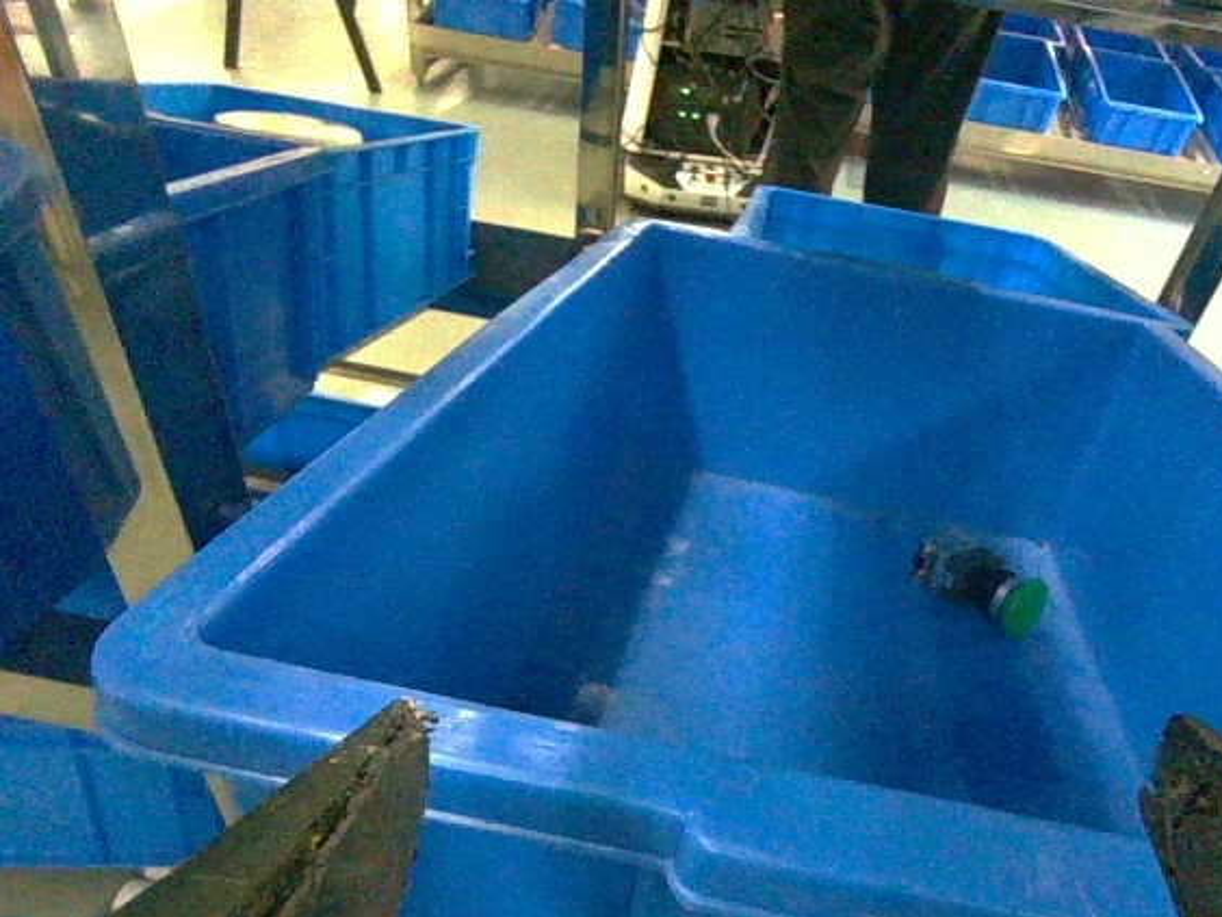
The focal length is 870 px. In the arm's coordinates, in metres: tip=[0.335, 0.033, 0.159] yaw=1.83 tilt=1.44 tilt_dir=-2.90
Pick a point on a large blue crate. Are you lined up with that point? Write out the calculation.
Large blue crate: at (653, 768)
Where the gripper would land if it went straight down: below the image
Error right in the image ≈ -0.014 m
Error up in the image ≈ 0.031 m
Image right, in the arm's axes = (cos(yaw), sin(yaw)) = (cos(1.83), sin(1.83)) = (-0.256, 0.967)
Image up, in the arm's axes = (-sin(yaw), cos(yaw)) = (-0.967, -0.256)
Move = error right × image right + error up × image up = -0.014 × (-0.256, 0.967) + 0.031 × (-0.967, -0.256) = (-0.026, -0.021) m
New position = tip + move = (0.335, 0.033) + (-0.026, -0.021) = (0.309, 0.012) m
Length of the move = √((-0.026)² + (-0.021)²) = 0.033 m
Lined up (within 0.02 m)? 0.033 ≥ 0.02, so no
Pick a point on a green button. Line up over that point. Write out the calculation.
Green button: at (991, 588)
Where the gripper would land if it went straight down: below the image
Error right in the image ≈ 0.182 m
Error up in the image ≈ 0.324 m
Image right, in the arm's axes = (cos(yaw), sin(yaw)) = (cos(1.83), sin(1.83)) = (-0.256, 0.967)
Image up, in the arm's axes = (-sin(yaw), cos(yaw)) = (-0.967, -0.256)
Move = error right × image right + error up × image up = 0.182 × (-0.256, 0.967) + 0.324 × (-0.967, -0.256) = (-0.360, 0.093) m
New position = tip + move = (0.335, 0.033) + (-0.360, 0.093) = (-0.025, 0.126) m
Length of the move = √((-0.360)² + 0.093²) = 0.372 m
Already lined up (within 0.02 m)? 0.372 ≥ 0.02, so no
